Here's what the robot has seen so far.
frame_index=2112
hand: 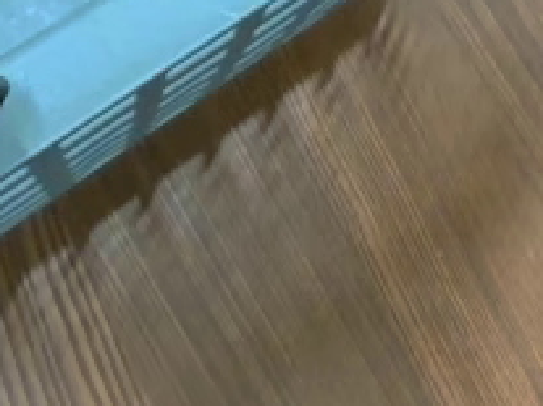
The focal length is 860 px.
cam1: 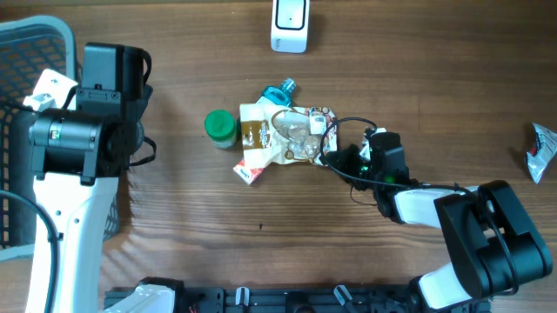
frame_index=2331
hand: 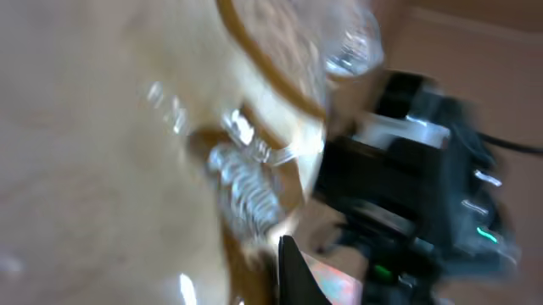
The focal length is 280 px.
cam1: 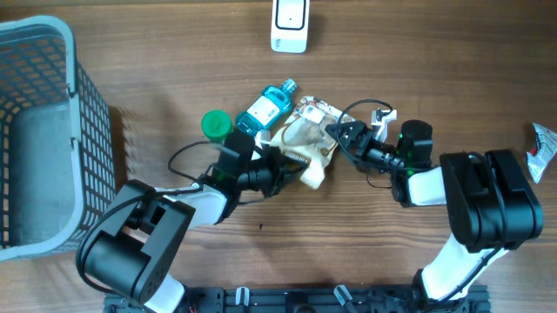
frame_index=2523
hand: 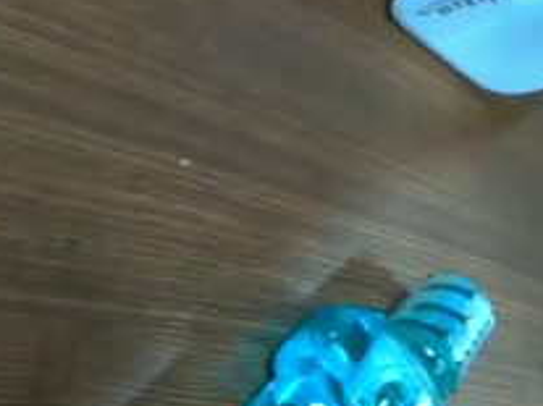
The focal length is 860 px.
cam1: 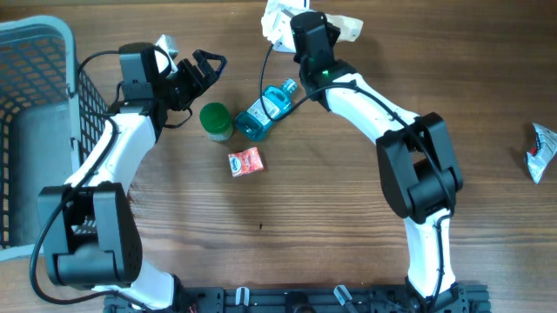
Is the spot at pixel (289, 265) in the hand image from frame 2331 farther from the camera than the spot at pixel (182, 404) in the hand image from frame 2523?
no
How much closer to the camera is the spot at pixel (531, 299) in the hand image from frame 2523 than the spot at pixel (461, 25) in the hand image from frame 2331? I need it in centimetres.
35.2
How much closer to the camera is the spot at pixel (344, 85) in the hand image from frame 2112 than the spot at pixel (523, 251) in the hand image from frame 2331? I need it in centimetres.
25.9
